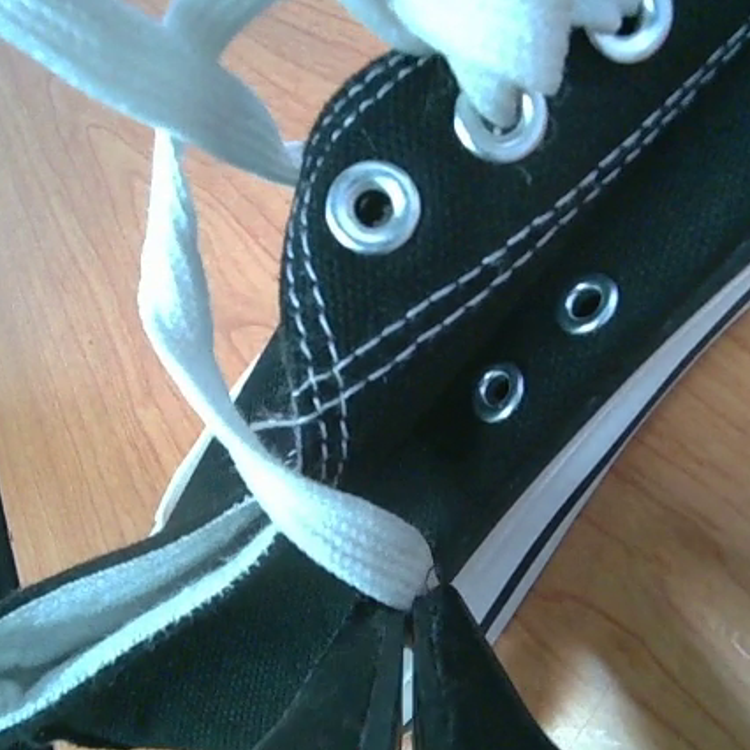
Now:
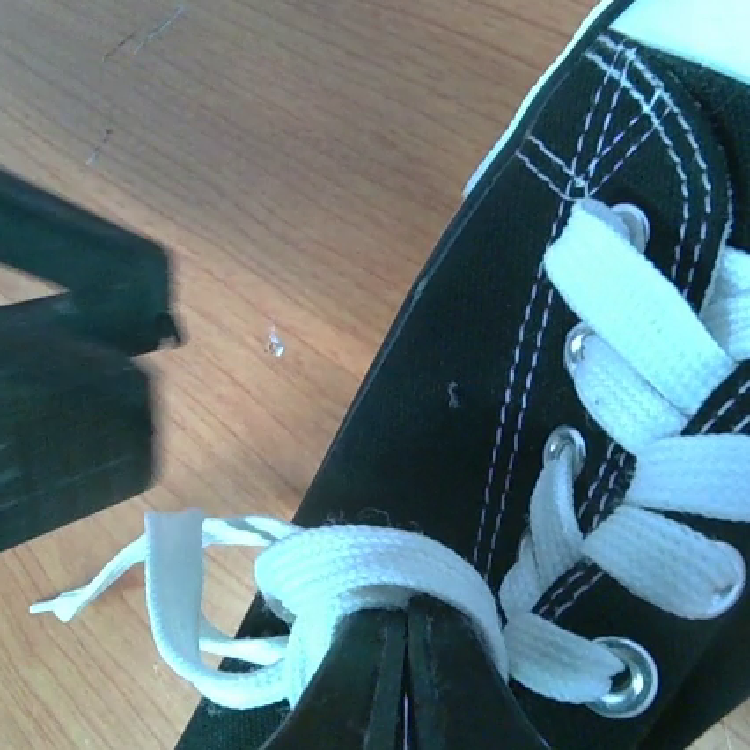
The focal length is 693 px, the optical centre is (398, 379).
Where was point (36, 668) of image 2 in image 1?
[148, 408]
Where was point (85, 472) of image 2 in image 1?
moved
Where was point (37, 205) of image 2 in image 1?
moved
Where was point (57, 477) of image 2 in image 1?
moved
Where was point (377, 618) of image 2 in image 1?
on the gripper
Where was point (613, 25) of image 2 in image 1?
out of view
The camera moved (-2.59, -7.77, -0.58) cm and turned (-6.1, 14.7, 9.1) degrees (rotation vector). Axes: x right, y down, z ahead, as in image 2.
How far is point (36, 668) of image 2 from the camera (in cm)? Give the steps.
Same point in image 1: (148, 408)
Lens distortion: small
With the camera's turn undone = (148, 408) rotated by (6.1, -14.7, -9.1) degrees = (-74, 393)
Shift in y = 393 − 668 = -275 px
Pixels from centre = 393 − 379 = 14 px
Depth = (focal length × move down − pixels from centre × move ahead) ÷ shift = (693 × (-7.77) − 14 × (-0.58)) ÷ (-275) = (-5384.61 − (-8.12)) ÷ (-275) = -5376.49 ÷ (-275) = 19.6 cm
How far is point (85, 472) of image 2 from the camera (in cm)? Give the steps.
Same point in image 1: it moved, so can't triangulate
Depth by eye ≈ 7.3 cm
